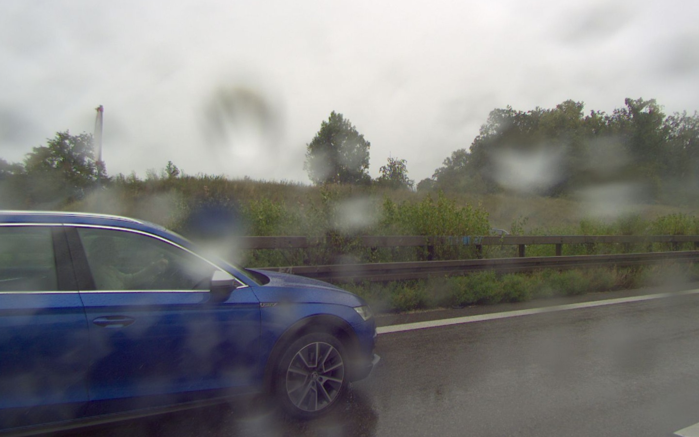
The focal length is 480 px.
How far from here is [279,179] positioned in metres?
42.8

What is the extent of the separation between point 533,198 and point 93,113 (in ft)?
195

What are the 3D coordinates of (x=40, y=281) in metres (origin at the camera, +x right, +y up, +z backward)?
(-2.14, -0.42, -3.21)

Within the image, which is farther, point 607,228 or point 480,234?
point 607,228

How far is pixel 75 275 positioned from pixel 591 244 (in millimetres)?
11569

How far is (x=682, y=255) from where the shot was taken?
1389 cm

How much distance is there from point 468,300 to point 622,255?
5950mm

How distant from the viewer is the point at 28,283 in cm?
316

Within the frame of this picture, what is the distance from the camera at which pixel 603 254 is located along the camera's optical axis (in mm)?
11692

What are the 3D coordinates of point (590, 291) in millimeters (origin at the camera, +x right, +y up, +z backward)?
(5037, -1469, -10178)

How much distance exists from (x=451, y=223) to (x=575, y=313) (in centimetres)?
350

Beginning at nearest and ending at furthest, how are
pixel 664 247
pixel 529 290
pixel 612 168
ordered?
pixel 529 290, pixel 664 247, pixel 612 168

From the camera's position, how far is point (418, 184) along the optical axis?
168 ft

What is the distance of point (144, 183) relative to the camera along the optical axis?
35083 mm

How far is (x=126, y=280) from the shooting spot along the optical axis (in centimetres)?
303

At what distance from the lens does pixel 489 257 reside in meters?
9.48

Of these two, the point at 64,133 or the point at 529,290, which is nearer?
the point at 529,290

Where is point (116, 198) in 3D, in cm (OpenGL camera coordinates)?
(-1611, 134, -3222)

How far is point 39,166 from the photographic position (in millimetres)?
56314

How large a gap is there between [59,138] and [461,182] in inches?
2121

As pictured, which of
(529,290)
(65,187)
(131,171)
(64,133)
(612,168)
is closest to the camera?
(529,290)

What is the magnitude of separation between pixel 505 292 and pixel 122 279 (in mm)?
7705

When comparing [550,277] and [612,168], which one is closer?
[550,277]
